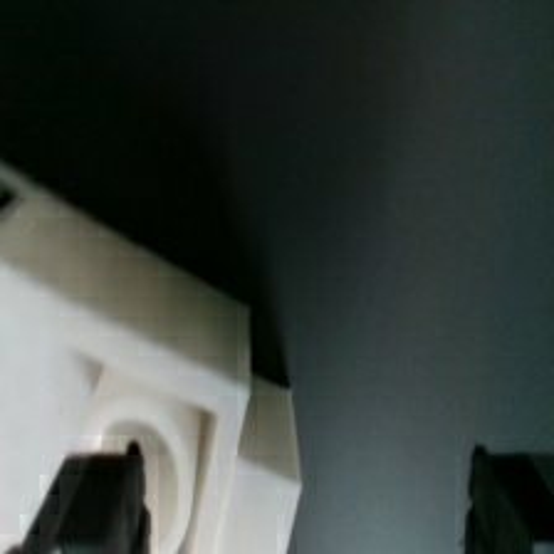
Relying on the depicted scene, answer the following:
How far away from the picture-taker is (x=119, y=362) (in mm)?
101

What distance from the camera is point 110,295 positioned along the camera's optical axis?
0.346 ft

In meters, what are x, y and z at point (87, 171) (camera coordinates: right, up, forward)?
(-0.059, 0.017, 0.121)

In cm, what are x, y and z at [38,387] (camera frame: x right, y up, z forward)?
(-8.0, -2.1, 12.9)

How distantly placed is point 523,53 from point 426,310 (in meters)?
0.06

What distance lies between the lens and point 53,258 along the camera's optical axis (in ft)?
0.34

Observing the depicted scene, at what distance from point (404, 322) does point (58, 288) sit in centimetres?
11.0

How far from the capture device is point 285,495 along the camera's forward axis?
113mm

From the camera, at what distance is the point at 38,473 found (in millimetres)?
136

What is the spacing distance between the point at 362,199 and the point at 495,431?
3.14 inches

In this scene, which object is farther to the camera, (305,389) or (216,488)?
(305,389)

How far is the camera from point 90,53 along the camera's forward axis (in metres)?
0.11

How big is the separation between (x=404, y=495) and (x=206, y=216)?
10.0 centimetres

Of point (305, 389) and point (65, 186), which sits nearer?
point (65, 186)

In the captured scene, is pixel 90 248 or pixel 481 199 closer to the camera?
pixel 90 248

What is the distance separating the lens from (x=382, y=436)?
15.0cm

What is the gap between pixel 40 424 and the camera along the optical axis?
13.2cm

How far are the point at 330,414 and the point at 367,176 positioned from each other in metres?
0.05

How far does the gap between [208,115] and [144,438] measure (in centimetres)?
5.7

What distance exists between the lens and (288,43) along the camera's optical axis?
119 mm

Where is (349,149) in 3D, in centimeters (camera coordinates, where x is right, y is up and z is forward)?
(2.2, 2.3, 12.7)
